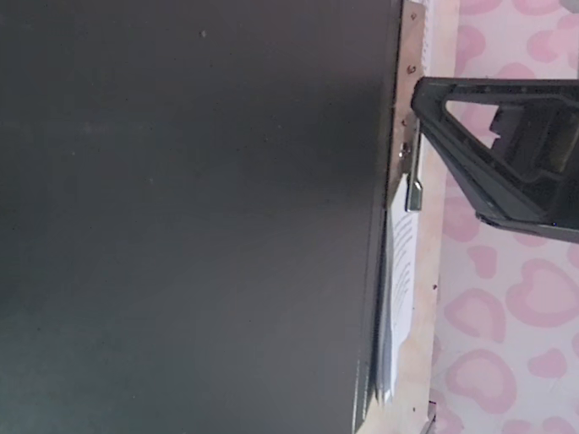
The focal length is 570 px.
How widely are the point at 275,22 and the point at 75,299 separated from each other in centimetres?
11.3

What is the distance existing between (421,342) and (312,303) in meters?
0.430

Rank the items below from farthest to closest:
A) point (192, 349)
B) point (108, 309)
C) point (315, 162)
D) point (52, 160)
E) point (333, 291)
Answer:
point (333, 291) → point (315, 162) → point (192, 349) → point (108, 309) → point (52, 160)

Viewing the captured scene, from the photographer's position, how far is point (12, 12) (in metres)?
0.093

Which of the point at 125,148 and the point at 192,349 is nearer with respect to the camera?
the point at 125,148

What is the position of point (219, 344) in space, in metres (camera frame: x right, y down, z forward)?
(-0.023, 0.037, 0.182)

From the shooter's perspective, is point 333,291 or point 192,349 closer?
point 192,349

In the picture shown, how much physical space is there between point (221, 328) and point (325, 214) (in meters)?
0.102

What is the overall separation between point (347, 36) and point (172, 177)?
15.1 cm

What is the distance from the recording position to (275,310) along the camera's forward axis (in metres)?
0.223

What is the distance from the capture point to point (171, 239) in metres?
0.149

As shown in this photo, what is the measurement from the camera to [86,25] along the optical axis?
111 mm

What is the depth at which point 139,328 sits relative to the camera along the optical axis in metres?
0.140

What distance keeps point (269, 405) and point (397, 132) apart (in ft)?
0.658

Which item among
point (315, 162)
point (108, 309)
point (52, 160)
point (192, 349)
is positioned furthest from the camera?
point (315, 162)

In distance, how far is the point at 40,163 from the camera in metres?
0.104

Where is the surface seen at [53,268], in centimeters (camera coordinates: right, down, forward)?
(-4.9, 1.0, 11.2)

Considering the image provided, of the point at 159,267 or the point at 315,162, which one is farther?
the point at 315,162

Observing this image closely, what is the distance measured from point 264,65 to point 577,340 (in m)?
0.675

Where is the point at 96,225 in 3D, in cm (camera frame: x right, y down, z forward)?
(-4.2, 0.2, 12.1)

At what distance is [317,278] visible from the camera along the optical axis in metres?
0.271

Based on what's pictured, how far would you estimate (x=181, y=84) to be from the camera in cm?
14.5

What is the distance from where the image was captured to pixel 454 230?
79.3 centimetres
